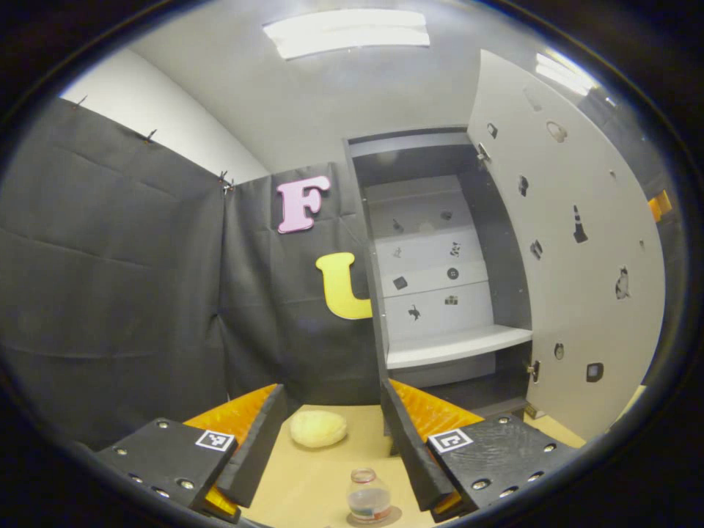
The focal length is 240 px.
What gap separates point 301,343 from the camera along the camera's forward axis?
963mm

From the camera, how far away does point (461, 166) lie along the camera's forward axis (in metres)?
0.705

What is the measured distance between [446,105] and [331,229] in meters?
2.126

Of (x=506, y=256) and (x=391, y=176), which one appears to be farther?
(x=391, y=176)

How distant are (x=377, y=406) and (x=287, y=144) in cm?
292.0

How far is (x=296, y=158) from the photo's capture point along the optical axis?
8.805 feet

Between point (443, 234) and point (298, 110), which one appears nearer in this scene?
point (443, 234)

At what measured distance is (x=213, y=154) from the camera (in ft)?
5.273

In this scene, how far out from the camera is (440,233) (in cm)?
79.3

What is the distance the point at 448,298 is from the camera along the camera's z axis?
0.750 meters

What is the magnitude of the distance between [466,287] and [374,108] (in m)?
2.233

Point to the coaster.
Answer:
[394,518]

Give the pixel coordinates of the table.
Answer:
(305,491)

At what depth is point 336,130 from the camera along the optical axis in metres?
2.251

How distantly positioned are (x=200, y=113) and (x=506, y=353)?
111.79 inches

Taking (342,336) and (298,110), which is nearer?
(342,336)

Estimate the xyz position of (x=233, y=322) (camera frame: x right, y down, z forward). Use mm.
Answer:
(-569, 323, 998)

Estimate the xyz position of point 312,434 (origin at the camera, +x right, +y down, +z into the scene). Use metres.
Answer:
(-0.101, 0.567, 0.507)

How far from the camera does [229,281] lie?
104.6 centimetres
